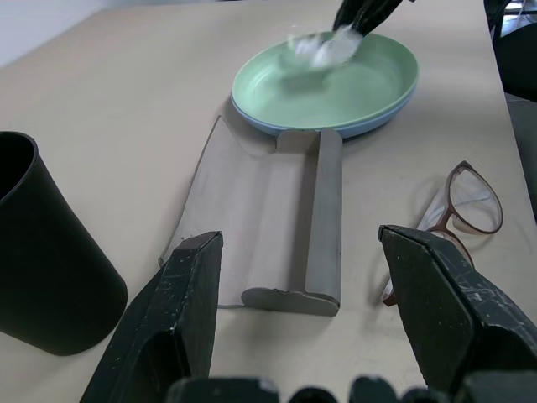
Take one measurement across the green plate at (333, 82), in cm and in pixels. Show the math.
True size ≈ 17.6 cm
Endpoints: (232, 93), (417, 73)
Size in pixels = sqrt((417 - 232)^2 + (93 - 73)^2) = 186 px
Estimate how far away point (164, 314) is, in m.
0.06
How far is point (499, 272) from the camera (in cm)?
18.7
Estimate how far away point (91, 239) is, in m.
0.19
